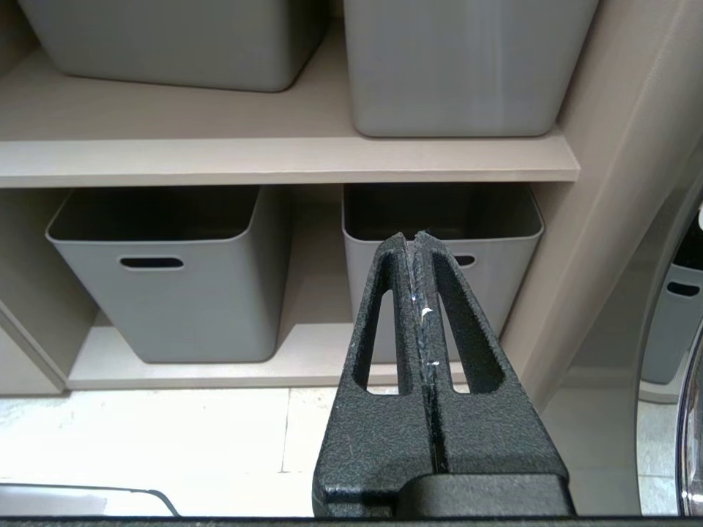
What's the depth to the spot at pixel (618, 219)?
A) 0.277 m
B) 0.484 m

B)

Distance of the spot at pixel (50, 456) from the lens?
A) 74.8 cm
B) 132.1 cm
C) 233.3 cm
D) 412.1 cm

A)

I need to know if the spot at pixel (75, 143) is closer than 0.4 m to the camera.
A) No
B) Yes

A)

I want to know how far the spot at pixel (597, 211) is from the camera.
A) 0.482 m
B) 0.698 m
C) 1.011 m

A)

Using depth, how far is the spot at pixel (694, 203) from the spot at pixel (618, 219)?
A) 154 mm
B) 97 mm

A)

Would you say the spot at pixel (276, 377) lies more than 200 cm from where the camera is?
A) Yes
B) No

B)

